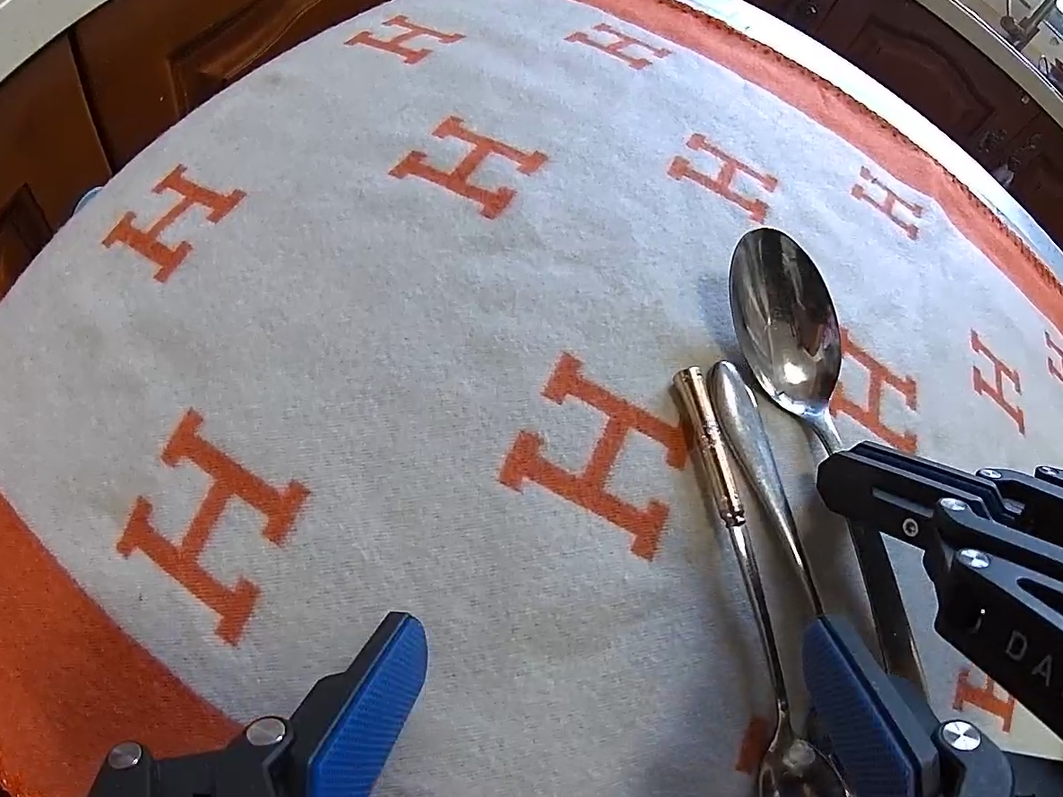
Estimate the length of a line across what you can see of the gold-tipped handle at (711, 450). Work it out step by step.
Physical size ≈ 5.0 cm
Endpoints: (684, 369), (736, 526)
Apparent size = √((736 − 684)² + (526 − 369)²) = 165 px
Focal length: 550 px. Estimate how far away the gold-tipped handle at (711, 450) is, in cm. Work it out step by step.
Distance from the camera = focal length × physical size ÷ apparent size = 550 × 5.0 ÷ 165 = 16.7 cm
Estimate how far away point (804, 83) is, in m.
0.287
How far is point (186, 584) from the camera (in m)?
0.104
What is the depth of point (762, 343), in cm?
17.2
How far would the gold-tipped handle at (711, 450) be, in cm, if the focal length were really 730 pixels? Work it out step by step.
Distance from the camera = focal length × physical size ÷ apparent size = 730 × 5.0 ÷ 165 = 22.1 cm
